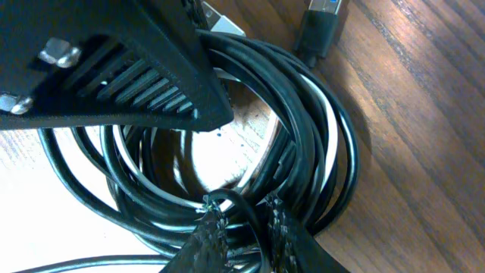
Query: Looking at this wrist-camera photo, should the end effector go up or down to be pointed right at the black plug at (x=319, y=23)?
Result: Up.
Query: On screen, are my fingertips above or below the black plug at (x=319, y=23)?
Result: Below.
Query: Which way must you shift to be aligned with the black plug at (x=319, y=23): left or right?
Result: Right.
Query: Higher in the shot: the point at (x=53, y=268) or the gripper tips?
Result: The gripper tips.
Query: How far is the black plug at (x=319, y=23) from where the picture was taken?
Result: 4.0 inches.
